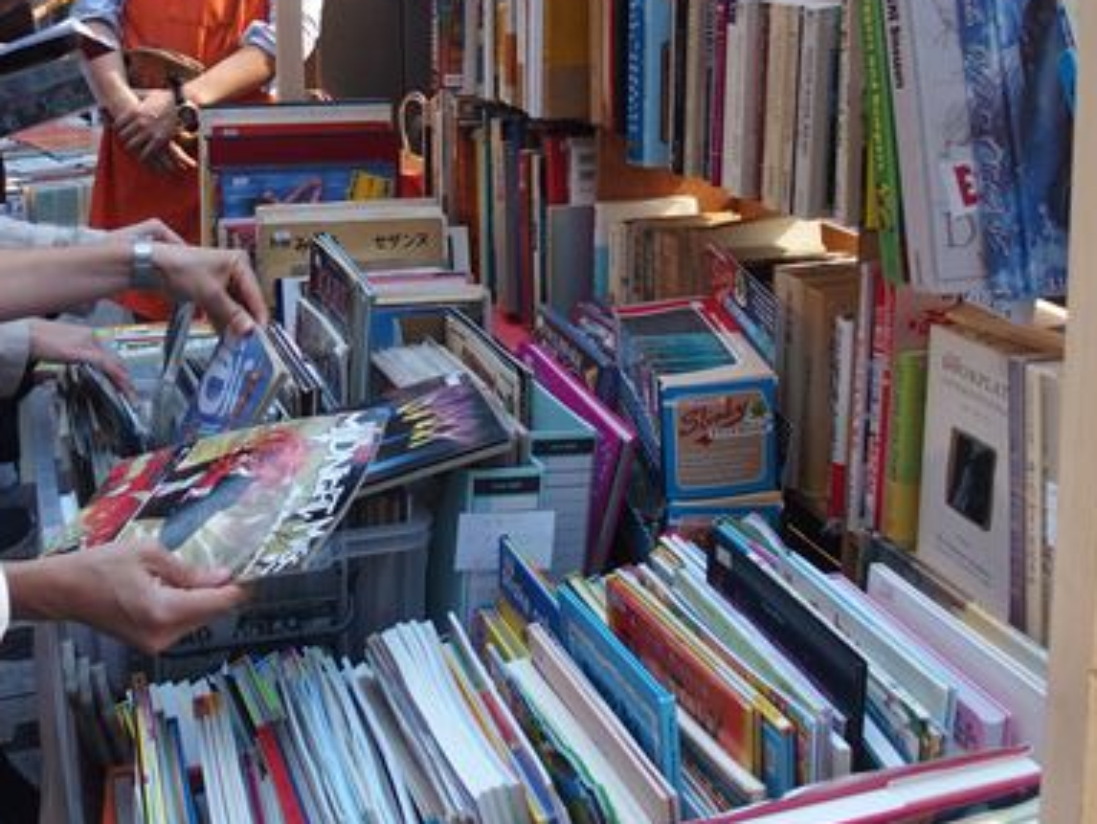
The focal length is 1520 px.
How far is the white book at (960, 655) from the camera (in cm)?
138.6
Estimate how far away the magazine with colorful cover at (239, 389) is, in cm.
184.4
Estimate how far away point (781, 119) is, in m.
2.045
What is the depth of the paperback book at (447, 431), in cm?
156.1
